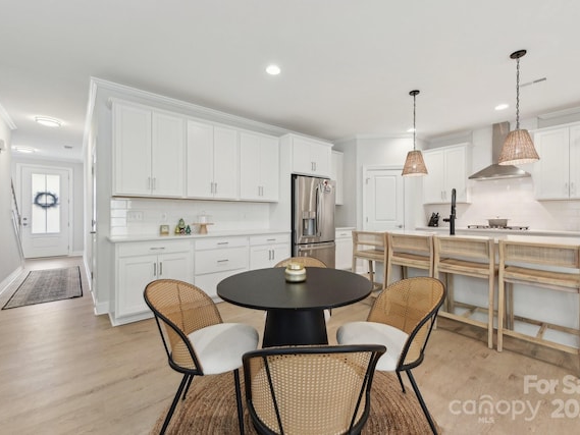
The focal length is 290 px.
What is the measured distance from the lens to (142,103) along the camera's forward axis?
3633mm

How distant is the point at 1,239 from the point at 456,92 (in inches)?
268

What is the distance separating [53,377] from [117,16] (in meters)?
2.68

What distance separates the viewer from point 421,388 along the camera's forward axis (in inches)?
74.1

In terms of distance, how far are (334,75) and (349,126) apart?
192 centimetres

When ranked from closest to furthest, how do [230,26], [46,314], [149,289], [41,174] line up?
[149,289] < [230,26] < [46,314] < [41,174]

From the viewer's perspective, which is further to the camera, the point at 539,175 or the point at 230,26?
the point at 539,175

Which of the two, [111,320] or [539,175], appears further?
[539,175]

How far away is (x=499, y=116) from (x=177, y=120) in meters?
4.64

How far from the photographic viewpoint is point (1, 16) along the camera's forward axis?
2.29m

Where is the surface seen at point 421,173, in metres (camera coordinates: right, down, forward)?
(1.50, -0.50, 3.23)

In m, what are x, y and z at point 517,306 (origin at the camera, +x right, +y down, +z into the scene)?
(2.06, 0.80, 2.53)

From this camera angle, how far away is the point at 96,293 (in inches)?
140

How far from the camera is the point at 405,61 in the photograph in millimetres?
2808

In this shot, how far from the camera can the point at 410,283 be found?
1.78 meters

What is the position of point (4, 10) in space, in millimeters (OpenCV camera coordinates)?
(-2075, -1510, 2216)

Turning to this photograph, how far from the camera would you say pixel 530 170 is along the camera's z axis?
4225mm

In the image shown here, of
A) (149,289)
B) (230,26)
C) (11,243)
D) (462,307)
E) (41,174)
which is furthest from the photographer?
(41,174)

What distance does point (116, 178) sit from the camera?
3233mm

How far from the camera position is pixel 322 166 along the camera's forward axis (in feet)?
16.4

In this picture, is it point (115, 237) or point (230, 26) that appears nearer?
point (230, 26)

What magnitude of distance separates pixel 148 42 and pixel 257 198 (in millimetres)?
2328

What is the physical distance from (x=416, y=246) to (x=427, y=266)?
23 cm
